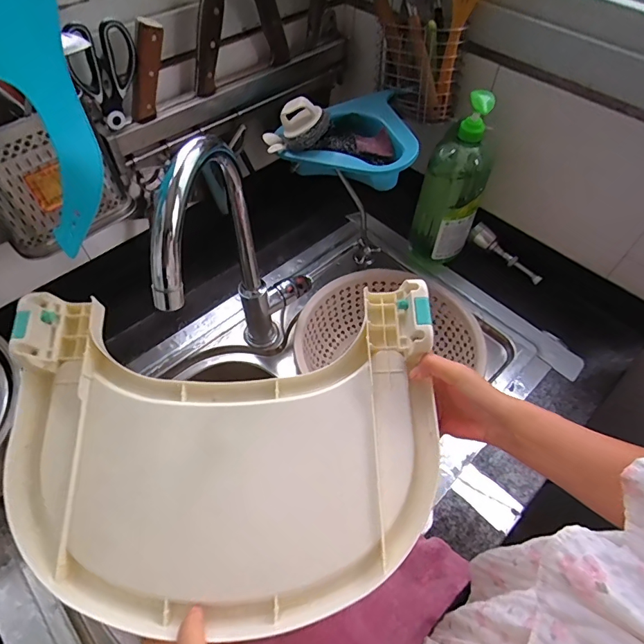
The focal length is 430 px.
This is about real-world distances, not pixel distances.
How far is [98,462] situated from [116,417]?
1.83 inches

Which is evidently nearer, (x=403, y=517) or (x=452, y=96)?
(x=403, y=517)

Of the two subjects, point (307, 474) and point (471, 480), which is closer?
point (307, 474)

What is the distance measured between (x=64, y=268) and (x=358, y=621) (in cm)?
64.0

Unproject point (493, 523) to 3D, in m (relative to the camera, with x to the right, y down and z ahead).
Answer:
(0.217, 0.255, 0.545)

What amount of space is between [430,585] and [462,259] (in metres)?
0.564

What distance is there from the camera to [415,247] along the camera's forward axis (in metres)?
0.822

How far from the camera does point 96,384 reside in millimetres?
455

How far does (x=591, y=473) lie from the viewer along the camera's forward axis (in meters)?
0.390

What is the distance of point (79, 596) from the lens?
1.277 feet

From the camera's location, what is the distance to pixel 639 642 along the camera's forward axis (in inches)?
7.67

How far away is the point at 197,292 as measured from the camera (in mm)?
757

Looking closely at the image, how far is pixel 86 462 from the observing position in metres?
0.441

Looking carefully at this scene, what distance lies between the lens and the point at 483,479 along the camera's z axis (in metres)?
0.575

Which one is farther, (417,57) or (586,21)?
(417,57)

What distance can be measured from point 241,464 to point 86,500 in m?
0.156

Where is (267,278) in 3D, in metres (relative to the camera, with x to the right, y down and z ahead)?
(-0.099, -0.079, 0.781)

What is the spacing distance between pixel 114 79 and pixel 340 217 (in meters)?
0.458

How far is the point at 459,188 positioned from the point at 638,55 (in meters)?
0.259

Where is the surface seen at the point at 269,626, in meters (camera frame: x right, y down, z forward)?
(-0.047, 0.272, 0.385)

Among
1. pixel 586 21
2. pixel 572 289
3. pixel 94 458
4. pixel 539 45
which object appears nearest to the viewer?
pixel 94 458

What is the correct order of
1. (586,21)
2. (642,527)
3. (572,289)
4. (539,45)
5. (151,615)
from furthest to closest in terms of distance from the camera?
(572,289) > (539,45) > (586,21) > (151,615) > (642,527)

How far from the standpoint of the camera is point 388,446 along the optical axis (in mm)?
430
